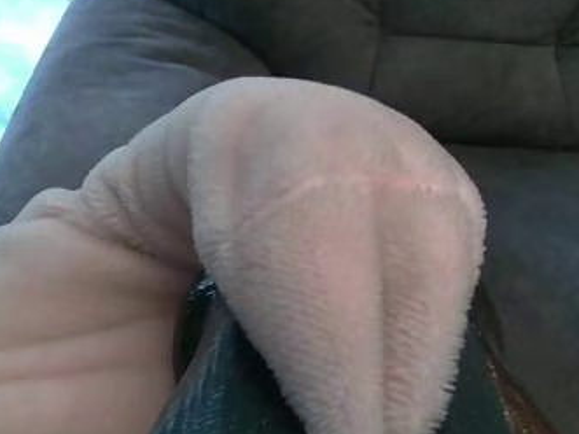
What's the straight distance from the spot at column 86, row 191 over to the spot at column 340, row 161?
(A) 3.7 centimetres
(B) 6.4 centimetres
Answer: B
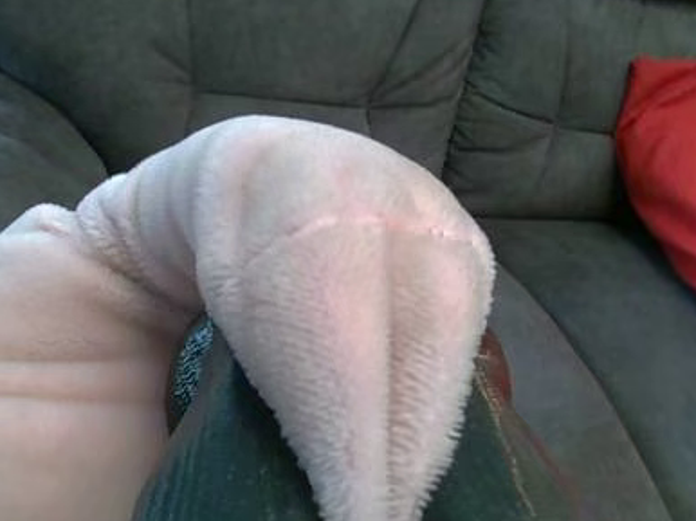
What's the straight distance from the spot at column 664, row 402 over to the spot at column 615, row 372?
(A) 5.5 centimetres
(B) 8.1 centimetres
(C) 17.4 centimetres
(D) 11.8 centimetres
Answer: A
